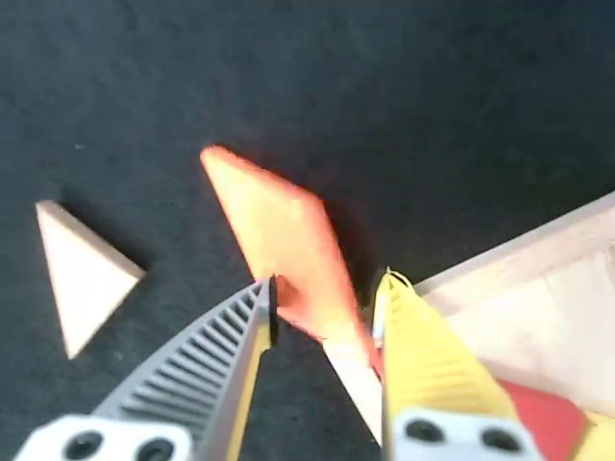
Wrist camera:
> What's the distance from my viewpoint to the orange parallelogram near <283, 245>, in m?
The orange parallelogram near <283, 245> has a depth from the camera of 0.12 meters.
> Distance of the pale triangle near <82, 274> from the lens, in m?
Seen from the camera, the pale triangle near <82, 274> lies at a depth of 0.12 meters.
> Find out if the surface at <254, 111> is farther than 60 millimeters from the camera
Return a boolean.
true
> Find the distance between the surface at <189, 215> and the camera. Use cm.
The estimated depth of the surface at <189, 215> from the camera is 12 centimeters.
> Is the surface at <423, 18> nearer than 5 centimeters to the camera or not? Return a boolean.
false
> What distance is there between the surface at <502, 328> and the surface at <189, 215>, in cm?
Measured in 3D, the distance from the surface at <502, 328> to the surface at <189, 215> is 10 centimeters.
